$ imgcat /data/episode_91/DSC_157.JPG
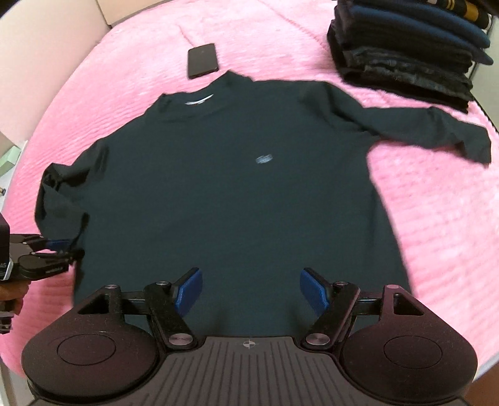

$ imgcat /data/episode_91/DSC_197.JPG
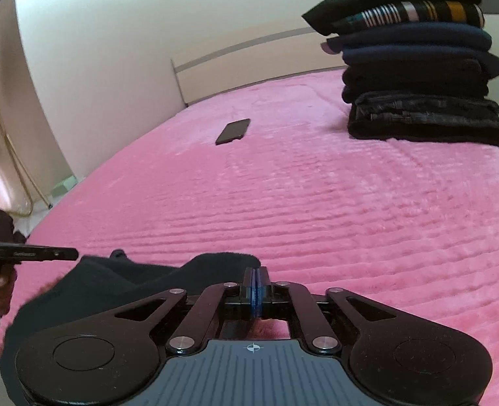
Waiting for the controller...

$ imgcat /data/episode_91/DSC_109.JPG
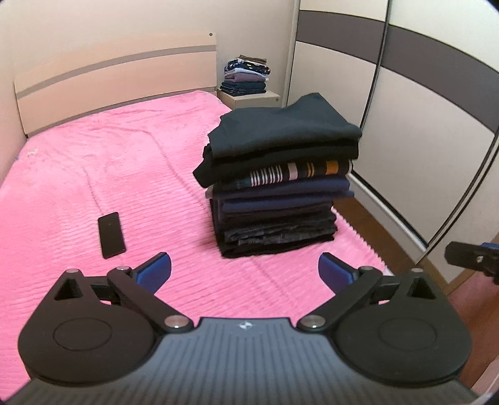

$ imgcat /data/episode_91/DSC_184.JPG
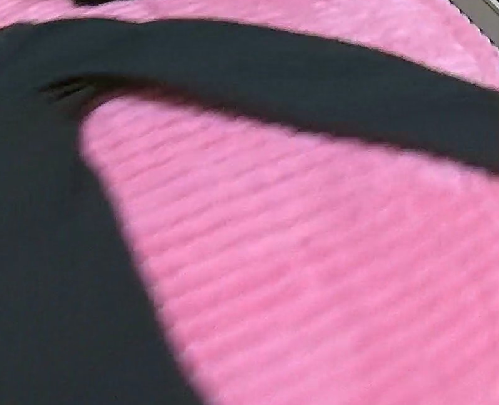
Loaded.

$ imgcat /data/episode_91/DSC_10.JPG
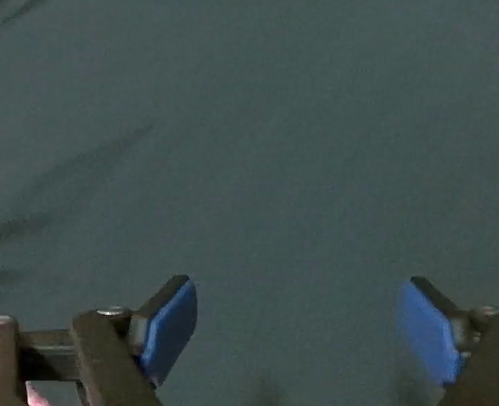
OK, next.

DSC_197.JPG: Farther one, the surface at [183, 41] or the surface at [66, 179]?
surface at [183, 41]
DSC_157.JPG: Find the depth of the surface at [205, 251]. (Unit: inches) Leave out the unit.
12.0
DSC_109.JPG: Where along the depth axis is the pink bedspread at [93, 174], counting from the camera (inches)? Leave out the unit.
32.1
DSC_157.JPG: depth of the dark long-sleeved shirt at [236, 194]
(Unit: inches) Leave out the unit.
13.1
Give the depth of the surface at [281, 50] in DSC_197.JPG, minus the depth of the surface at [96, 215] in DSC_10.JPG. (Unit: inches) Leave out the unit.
48.1
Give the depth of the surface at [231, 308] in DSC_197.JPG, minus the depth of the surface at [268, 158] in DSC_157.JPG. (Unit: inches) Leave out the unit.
-10.2
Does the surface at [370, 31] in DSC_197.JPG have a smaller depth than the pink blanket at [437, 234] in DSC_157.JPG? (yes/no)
no
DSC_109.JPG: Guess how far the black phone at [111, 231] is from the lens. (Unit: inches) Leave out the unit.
24.7
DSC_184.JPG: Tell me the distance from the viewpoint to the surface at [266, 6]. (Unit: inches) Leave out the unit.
19.1
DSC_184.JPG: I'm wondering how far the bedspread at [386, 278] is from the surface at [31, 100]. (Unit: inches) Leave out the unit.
13.9
